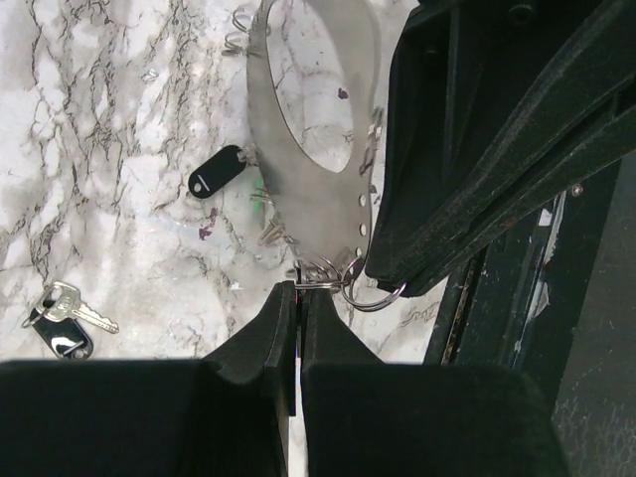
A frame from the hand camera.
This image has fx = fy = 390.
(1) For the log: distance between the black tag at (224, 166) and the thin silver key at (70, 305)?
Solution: The distance of the black tag at (224, 166) from the thin silver key at (70, 305) is about 142 mm.
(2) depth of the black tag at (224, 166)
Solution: Measured from the camera, the black tag at (224, 166) is 282 mm away.
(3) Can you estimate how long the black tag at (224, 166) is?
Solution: The longest side of the black tag at (224, 166) is approximately 42 mm.
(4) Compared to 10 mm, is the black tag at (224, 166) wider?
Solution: yes
